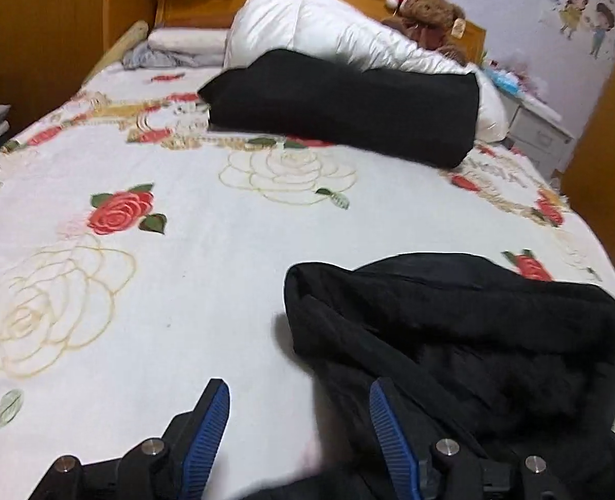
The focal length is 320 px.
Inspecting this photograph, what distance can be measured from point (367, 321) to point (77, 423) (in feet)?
0.749

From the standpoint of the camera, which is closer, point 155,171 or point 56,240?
point 56,240

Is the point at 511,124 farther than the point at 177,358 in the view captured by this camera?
Yes

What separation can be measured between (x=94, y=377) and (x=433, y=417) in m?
0.240

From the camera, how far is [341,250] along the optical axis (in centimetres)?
33.8

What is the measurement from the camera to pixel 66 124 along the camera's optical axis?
525 mm

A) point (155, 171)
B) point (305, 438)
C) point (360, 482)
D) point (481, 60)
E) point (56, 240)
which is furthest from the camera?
point (481, 60)

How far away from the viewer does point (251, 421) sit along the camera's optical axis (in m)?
0.191

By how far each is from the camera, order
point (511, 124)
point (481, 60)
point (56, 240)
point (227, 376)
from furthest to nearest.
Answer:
point (481, 60)
point (511, 124)
point (56, 240)
point (227, 376)

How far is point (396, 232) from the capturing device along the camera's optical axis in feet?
1.265

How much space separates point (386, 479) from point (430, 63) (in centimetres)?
91.8

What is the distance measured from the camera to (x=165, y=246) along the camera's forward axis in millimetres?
299

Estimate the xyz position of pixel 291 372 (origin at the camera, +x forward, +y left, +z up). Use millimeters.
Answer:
(225, 12, -92)

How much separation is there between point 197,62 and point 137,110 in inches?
17.44

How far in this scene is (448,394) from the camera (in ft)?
0.559

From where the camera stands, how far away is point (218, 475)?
15.7 cm

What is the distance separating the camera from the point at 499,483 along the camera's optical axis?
53 mm

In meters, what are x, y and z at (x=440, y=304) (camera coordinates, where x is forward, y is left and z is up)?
(0.219, -0.100, -0.038)

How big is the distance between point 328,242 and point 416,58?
0.692m

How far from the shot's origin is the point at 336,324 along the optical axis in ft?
0.647

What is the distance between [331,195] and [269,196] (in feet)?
0.275

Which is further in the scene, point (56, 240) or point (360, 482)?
point (56, 240)

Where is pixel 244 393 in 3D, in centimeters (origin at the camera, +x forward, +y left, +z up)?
(20.6, 4.5, -10.1)
